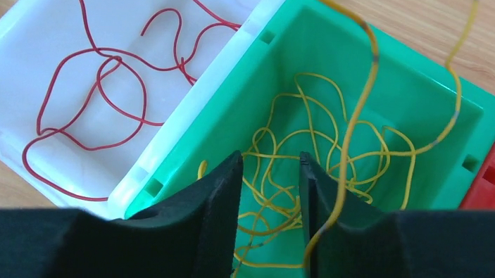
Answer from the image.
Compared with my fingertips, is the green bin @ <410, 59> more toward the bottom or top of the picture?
top
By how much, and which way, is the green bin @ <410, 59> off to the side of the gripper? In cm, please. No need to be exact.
7 centimeters right
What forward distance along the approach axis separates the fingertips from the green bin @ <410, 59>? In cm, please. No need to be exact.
about 4 centimeters
